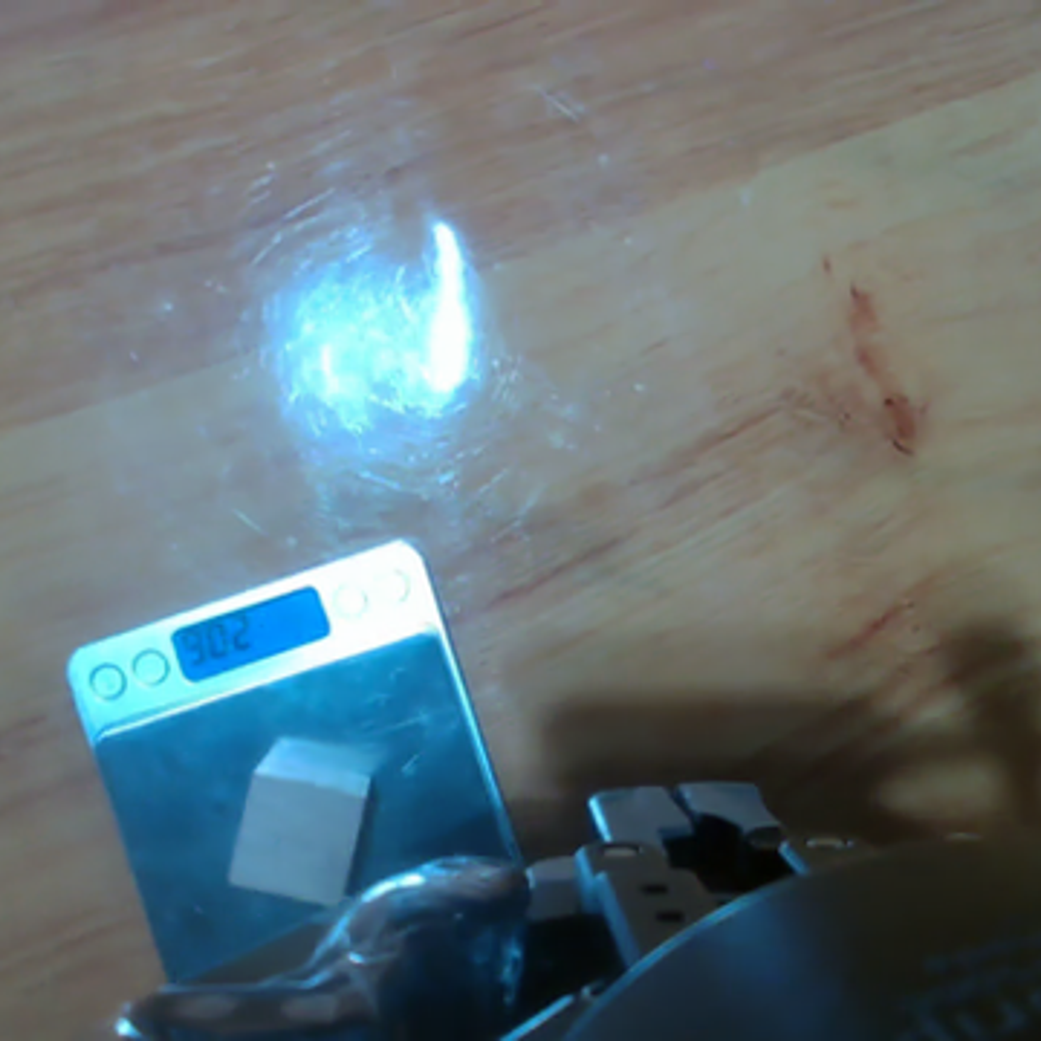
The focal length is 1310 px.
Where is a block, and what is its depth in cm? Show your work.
Position in the image: (310, 782)
Edge pixels: (285, 894), (319, 745)
Size in the image = sqrt((319 - 285)^2 + (894 - 745)^2) = 153 px
Real size: about 4.2 cm
Depth = focal length * real size / size in the image = 1310 * 4.2 / 153 = 36.0 cm
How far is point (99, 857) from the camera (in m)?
0.380
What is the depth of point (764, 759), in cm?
38.1
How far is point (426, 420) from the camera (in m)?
0.380
